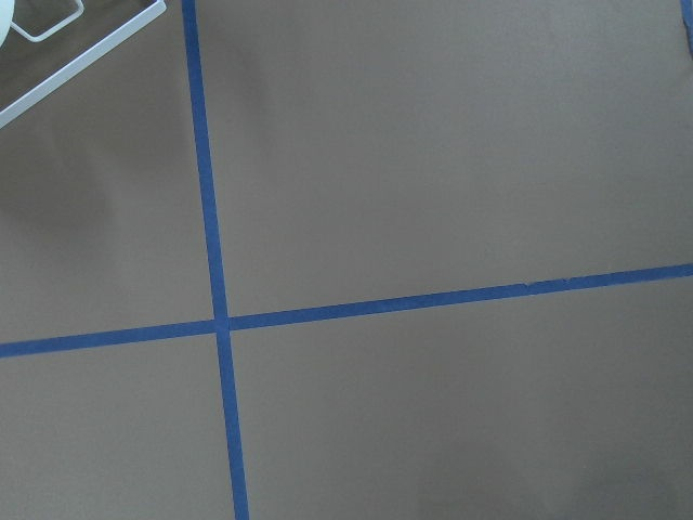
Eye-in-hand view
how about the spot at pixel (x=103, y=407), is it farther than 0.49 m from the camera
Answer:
no
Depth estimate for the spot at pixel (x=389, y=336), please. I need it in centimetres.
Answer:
38.3 cm
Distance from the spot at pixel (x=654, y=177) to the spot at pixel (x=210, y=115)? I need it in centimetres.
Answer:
35.4 cm
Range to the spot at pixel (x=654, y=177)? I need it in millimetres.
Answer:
406 mm
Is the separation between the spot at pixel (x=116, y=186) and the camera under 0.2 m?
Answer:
no
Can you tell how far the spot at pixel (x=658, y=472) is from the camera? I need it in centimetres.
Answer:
39.9 cm
